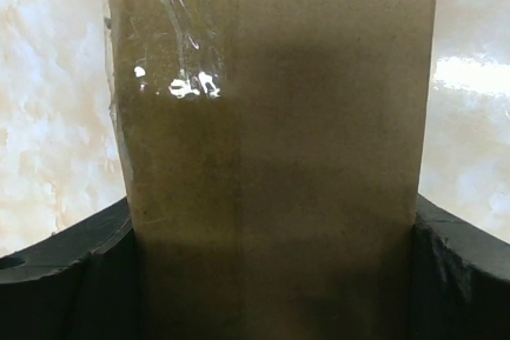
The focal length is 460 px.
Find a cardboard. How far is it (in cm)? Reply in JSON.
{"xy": [271, 33], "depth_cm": 8.3}
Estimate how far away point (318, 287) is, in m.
0.09
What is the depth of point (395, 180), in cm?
8.9
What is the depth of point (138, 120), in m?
0.09
